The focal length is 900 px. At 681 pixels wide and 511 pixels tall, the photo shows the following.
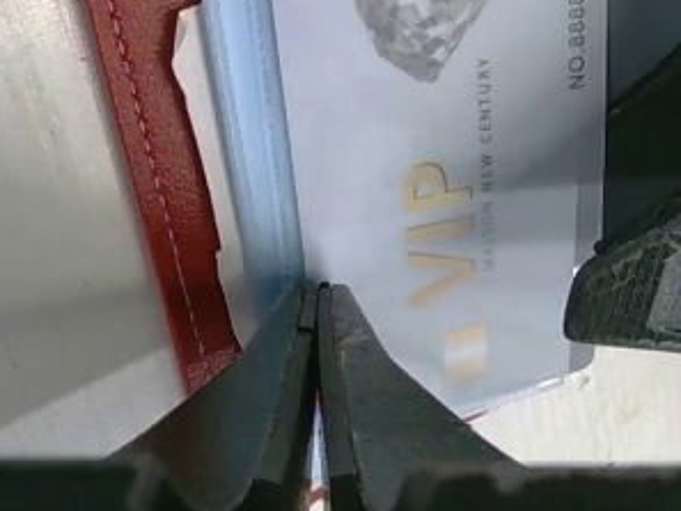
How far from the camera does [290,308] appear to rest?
12.9 centimetres

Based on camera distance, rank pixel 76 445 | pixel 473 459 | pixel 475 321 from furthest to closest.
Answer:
1. pixel 475 321
2. pixel 76 445
3. pixel 473 459

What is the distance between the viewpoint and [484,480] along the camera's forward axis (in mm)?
34

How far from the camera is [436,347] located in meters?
0.160

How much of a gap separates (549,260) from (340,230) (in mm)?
43

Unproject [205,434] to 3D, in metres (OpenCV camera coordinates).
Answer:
(-0.013, 0.017, 0.085)

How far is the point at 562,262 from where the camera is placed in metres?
0.165

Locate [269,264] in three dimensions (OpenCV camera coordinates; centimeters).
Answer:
(-1.1, 0.1, 14.3)

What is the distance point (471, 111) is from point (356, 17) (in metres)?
0.026

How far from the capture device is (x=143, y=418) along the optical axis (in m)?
0.145

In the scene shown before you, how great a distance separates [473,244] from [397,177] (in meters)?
0.020

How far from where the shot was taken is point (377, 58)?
0.446 feet

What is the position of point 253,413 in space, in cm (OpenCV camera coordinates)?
(-0.9, 1.6, 9.1)

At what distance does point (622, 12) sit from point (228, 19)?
8.2 cm

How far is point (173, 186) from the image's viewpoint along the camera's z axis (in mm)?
134

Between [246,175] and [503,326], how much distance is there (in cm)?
5.8

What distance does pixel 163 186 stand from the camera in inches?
5.26

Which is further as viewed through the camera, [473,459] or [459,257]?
[459,257]

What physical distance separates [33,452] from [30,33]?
0.062 metres

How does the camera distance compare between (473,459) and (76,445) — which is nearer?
(473,459)

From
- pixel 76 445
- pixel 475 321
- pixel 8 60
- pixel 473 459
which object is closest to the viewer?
pixel 473 459

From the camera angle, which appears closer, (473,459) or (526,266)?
(473,459)

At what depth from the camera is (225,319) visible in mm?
145
